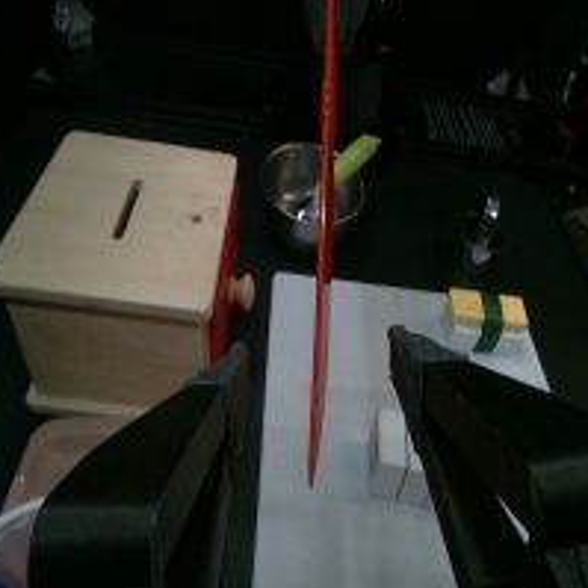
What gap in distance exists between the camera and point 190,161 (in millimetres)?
392

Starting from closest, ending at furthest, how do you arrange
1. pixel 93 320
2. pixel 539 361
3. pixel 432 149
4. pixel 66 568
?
pixel 66 568 < pixel 93 320 < pixel 539 361 < pixel 432 149

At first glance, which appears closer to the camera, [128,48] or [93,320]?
[93,320]

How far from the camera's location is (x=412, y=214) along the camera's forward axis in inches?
22.45

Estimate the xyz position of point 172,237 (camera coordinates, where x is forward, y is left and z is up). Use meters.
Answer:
(0.335, 0.087, 0.030)

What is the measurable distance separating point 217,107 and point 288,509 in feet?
1.492

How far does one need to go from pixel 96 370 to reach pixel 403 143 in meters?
0.484

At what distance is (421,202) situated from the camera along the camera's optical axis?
58.8 centimetres

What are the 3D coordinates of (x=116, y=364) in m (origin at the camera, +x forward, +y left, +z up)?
(0.337, 0.127, -0.038)

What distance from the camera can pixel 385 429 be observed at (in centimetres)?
34.2

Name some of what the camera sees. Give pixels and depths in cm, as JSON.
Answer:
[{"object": "roll", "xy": [397, 444], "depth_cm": 33.7}, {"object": "small metal bowl", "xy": [302, 184], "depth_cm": 55.6}, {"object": "board", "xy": [332, 539], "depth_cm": 33.5}]

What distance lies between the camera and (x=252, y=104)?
26.15 inches

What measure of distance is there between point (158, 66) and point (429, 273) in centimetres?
46.7

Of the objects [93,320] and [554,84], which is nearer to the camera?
[93,320]

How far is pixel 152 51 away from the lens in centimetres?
71.9

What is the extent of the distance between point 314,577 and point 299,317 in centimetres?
18.5

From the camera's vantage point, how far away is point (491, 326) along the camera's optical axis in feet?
1.412

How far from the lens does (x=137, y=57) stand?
0.706 meters
